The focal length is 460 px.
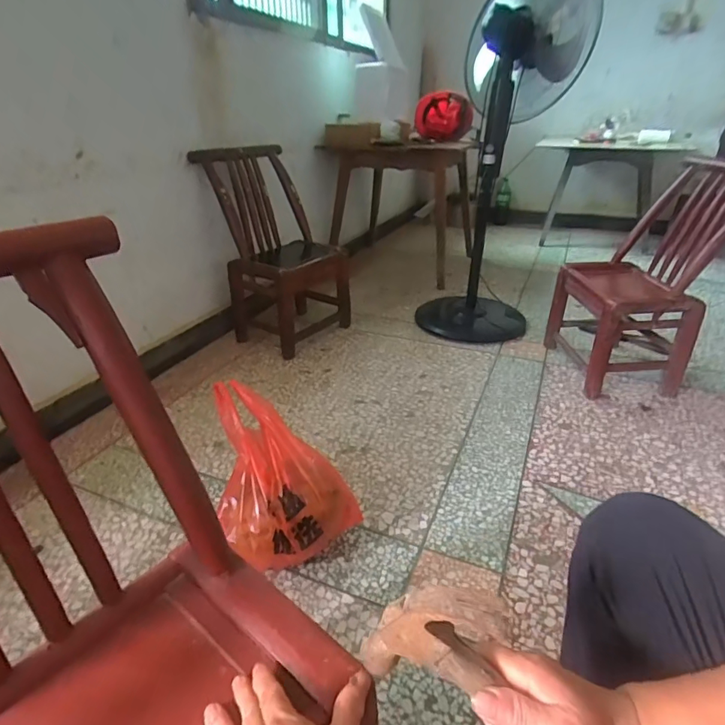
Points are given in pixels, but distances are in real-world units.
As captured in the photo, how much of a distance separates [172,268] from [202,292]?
12.4cm

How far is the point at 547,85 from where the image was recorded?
137.0cm

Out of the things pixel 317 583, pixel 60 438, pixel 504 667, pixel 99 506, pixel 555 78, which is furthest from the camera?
pixel 555 78

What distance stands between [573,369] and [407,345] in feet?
1.779

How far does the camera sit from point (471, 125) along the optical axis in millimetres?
1862

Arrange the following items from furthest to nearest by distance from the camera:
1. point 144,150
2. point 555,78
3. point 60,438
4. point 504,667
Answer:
point 555,78, point 144,150, point 60,438, point 504,667

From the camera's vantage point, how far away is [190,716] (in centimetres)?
38.9

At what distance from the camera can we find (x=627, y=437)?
3.893ft

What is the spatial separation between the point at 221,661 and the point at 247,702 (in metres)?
0.064

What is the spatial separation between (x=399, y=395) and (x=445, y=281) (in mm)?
943

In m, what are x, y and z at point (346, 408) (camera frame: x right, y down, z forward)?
(-0.047, 0.132, 1.324)

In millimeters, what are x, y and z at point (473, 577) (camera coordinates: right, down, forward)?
(202, 394, 844)

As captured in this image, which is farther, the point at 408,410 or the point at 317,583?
the point at 408,410

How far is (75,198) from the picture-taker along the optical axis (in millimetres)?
1101

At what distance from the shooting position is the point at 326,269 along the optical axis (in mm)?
1580

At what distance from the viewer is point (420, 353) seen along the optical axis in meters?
1.572

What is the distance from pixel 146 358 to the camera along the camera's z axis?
1404 millimetres

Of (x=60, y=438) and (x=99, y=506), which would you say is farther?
(x=60, y=438)

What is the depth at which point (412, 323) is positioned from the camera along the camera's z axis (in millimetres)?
1761

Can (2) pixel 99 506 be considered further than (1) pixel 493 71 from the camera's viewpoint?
No

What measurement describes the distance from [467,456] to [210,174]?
1.103m

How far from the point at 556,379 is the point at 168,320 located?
4.004ft

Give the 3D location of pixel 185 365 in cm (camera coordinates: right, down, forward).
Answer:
(-56.8, 0.9, 148.0)
